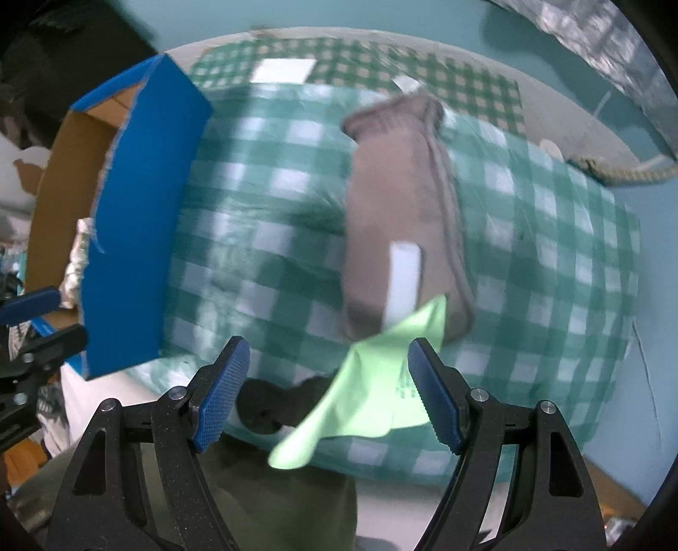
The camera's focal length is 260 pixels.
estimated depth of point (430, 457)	199mm
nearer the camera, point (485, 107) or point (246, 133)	point (246, 133)
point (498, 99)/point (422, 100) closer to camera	point (422, 100)
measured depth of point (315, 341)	221mm
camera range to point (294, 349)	223mm
